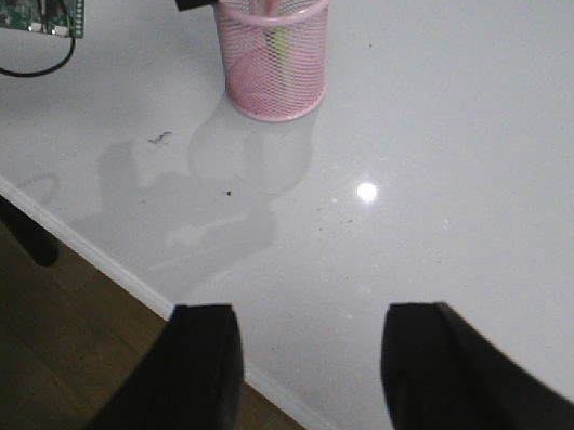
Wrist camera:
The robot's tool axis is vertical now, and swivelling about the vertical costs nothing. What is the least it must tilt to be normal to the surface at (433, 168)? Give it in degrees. 0
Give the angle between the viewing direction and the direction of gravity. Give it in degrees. 30
